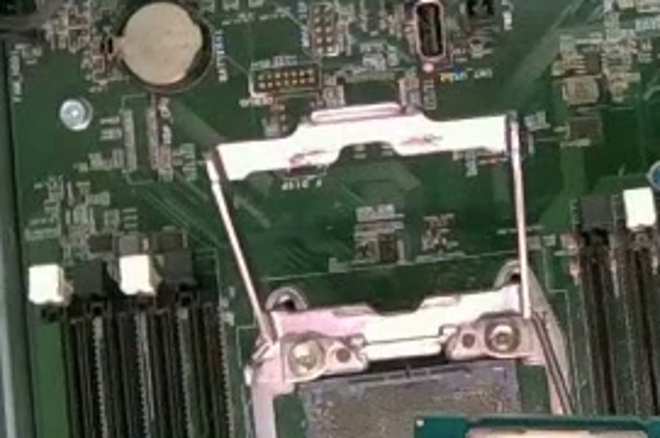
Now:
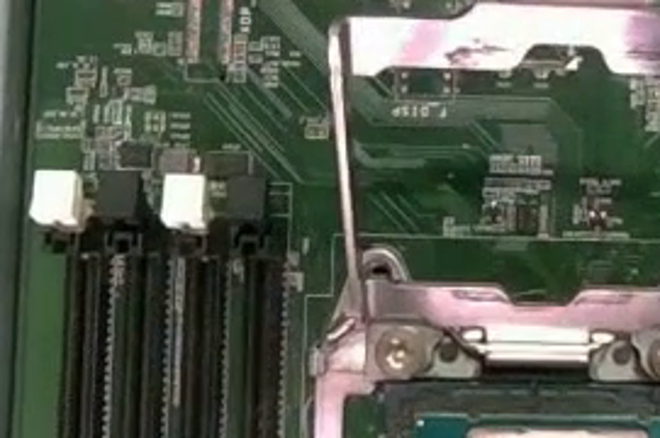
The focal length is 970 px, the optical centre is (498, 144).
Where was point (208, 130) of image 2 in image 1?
[150, 218]
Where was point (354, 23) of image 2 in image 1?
[221, 148]
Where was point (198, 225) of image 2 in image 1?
[148, 289]
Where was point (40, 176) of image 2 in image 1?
[32, 270]
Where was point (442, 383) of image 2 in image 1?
[341, 378]
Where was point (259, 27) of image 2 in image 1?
[177, 139]
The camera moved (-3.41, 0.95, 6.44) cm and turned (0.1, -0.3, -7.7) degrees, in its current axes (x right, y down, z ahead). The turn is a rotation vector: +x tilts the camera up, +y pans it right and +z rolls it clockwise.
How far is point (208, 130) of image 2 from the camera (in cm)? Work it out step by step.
Match in image 1: (150, 218)
Lens distortion: small
With the camera's turn undone = (150, 218) rotated by (-0.1, 0.3, 7.7) degrees = (149, 173)
Disparity in x = 149 - 208 = -59 px
Pixels from centre = 149 - 498 = -349 px
Depth = (focal length * move right - pixels from centre * move ahead) / disparity = (970 * (-3.41) - (-349) * 6.44) / (-59) = (-3307.7 - (-2247.56)) / (-59) = -1060.14 / (-59) = 18.0 cm
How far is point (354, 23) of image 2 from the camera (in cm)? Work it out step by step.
Match in image 1: (221, 148)
Lens distortion: small
With the camera's turn undone = (221, 148) rotated by (-0.1, 0.3, 7.7) degrees = (228, 113)
Disparity in x = 228 - 354 = -126 px
Pixels from centre = 228 - 498 = -270 px
Depth = (focal length * move right - pixels from centre * move ahead) / disparity = (970 * (-3.41) - (-270) * 6.44) / (-126) = (-3307.7 - (-1738.8)) / (-126) = -1568.9 / (-126) = 12.5 cm
